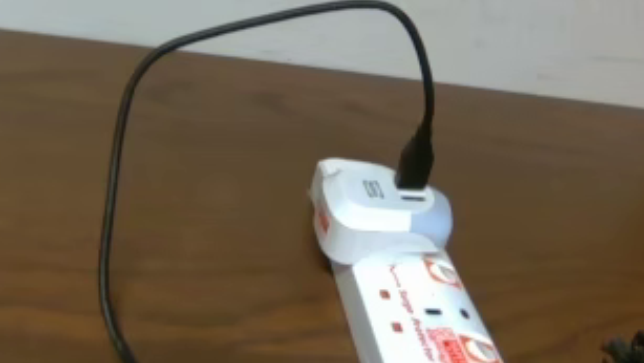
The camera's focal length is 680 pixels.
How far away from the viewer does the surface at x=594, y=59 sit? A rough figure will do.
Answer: 67 centimetres
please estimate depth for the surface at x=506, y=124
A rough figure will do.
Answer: 59 centimetres
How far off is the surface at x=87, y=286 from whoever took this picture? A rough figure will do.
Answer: 33 centimetres
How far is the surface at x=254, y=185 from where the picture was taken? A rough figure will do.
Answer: 43 centimetres
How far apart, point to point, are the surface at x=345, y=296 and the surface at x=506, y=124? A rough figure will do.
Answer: 30 centimetres
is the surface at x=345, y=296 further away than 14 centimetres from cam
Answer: yep
